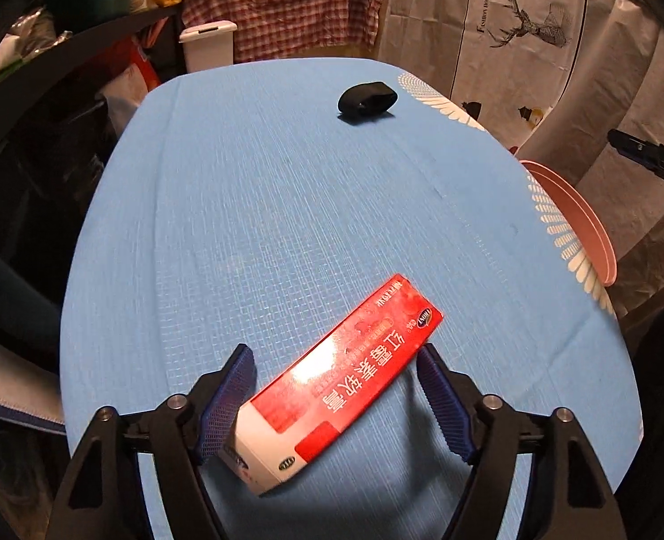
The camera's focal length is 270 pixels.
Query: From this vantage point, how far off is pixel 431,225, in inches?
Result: 7.4 inches
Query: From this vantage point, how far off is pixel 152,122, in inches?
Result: 9.3 inches
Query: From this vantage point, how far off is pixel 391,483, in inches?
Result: 3.9 inches
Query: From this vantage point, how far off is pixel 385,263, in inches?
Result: 6.5 inches
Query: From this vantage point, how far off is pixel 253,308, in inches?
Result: 5.5 inches
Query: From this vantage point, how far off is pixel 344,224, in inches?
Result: 7.0 inches
